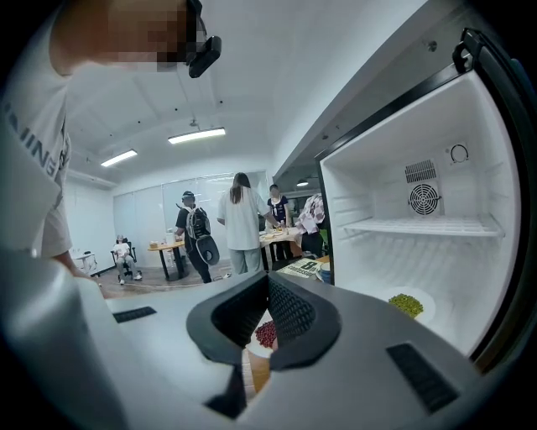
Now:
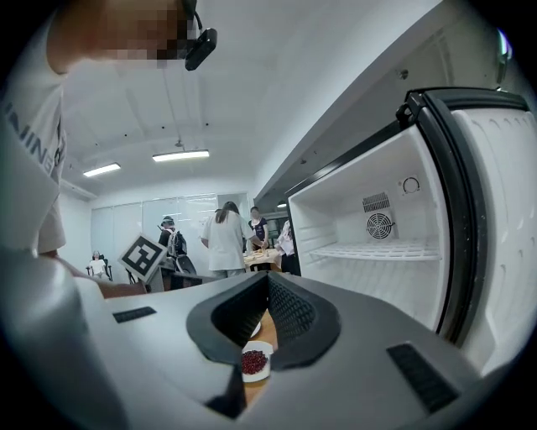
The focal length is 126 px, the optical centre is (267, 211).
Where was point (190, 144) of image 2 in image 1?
[205, 123]
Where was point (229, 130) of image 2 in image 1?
[244, 106]
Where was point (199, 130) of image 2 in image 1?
[213, 108]
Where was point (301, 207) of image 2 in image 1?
[335, 172]
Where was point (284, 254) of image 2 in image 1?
[304, 233]
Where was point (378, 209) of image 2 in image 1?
[423, 179]
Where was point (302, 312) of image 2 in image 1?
on the gripper
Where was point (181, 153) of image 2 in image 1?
[197, 133]
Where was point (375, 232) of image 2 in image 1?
[419, 206]
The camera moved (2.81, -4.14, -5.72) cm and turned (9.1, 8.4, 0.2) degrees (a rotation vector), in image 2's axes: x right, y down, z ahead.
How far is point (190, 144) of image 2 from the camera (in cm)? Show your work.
In image 1: (205, 123)
Lens distortion: too large to triangulate
Depth: about 283.4 cm
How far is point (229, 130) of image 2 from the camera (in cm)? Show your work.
In image 1: (244, 106)
Lens distortion: too large to triangulate
Depth: about 276.9 cm
